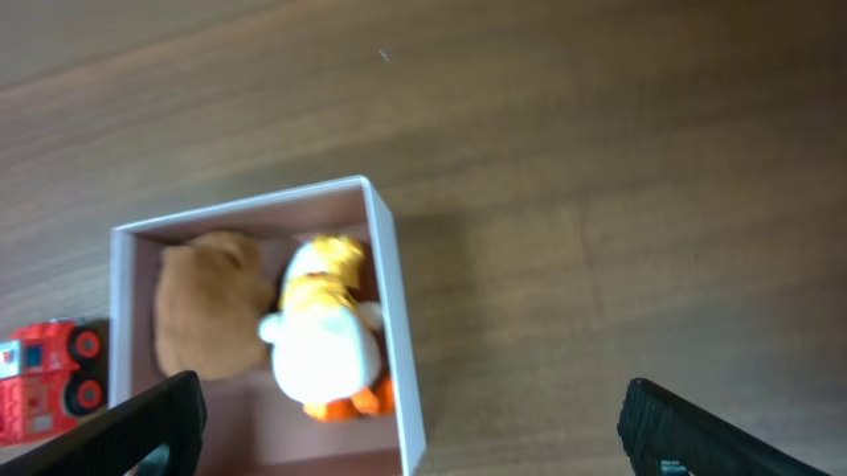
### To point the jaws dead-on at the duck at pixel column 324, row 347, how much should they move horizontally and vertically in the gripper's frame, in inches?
left: 2.6 inches / down: 4.7 inches

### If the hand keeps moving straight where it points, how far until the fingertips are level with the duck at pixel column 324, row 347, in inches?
6.4 inches

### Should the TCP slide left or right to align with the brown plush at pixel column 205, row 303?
left

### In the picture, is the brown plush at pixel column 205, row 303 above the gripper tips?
yes

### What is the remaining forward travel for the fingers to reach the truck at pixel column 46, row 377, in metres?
0.186 metres

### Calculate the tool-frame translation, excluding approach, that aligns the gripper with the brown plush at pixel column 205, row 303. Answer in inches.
left: 5.7 inches / down: 3.5 inches

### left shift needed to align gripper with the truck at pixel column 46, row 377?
yes

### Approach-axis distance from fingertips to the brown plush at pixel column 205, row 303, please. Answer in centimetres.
17.0 centimetres

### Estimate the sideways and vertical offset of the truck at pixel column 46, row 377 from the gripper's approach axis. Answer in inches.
left: 11.7 inches / down: 6.7 inches

